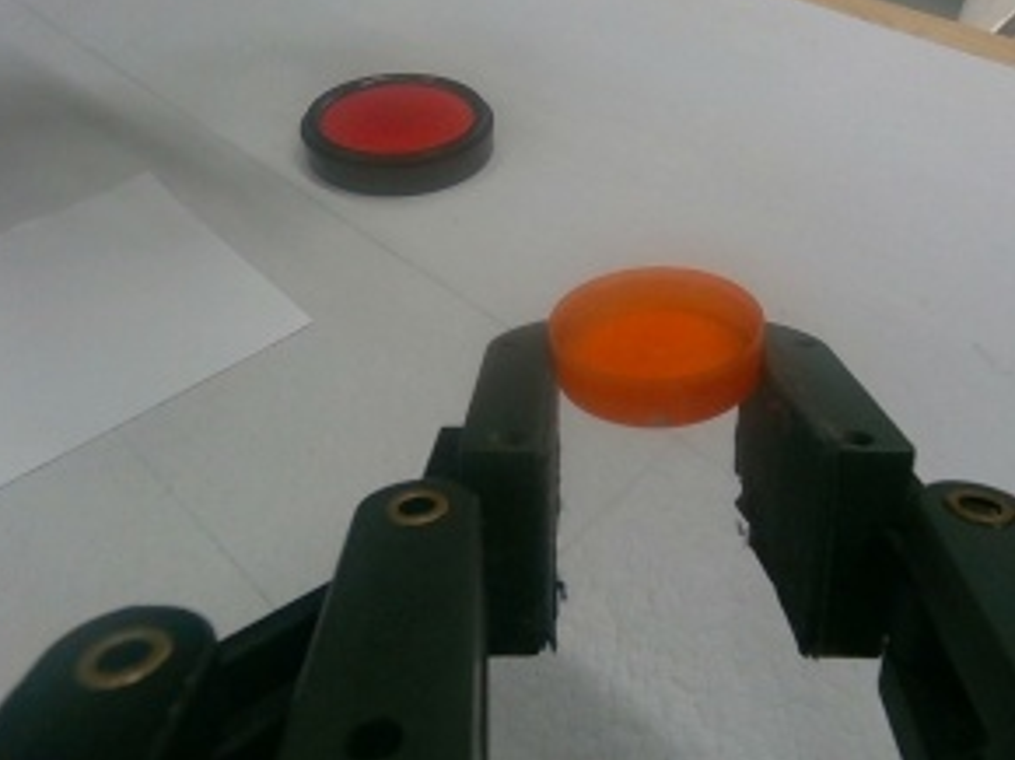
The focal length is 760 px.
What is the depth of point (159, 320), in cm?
21.2
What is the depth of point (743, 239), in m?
0.251
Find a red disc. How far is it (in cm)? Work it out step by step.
Position in the image: (400, 120)
Opposite edges: (302, 134), (491, 134)
Apparent span = 491 - 302 = 189 px
Physical span ≈ 6.6 cm
Distance = focal length × physical span / apparent span = 760 × 6.6 / 189 = 26.5 cm
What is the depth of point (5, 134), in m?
0.279
